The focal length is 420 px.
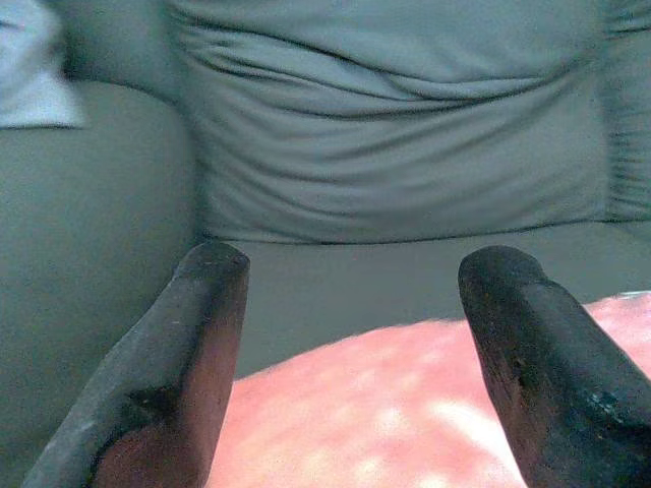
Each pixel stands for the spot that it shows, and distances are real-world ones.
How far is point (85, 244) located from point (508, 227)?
436 mm

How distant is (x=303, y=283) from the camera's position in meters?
0.403

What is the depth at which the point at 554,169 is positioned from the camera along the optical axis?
495 millimetres

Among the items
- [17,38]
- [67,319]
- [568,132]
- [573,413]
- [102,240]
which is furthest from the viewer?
[568,132]

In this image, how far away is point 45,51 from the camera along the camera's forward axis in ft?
1.275

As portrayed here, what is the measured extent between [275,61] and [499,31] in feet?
0.780

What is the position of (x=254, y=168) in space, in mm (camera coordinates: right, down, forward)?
(-82, -84, 455)

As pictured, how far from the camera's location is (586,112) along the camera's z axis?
20.11 inches

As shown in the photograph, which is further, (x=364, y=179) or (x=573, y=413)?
(x=364, y=179)

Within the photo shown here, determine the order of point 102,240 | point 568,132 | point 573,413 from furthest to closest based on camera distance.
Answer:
point 568,132 > point 102,240 > point 573,413

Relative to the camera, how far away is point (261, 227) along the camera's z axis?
473 mm

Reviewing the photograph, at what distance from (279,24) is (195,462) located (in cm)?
43.1

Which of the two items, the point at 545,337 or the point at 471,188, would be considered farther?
the point at 471,188

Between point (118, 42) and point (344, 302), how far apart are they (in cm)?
40.8

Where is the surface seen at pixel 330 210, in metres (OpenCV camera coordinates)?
(0.001, -0.037, 0.456)

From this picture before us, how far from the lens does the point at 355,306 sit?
369mm

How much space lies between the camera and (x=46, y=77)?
370 mm

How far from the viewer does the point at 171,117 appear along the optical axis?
18.56 inches

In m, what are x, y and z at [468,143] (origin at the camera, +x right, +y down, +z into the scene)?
(0.155, -0.113, 0.460)

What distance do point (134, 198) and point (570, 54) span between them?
50.0 cm

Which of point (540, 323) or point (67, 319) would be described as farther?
point (67, 319)

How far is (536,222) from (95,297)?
47.1cm

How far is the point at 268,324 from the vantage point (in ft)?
1.134
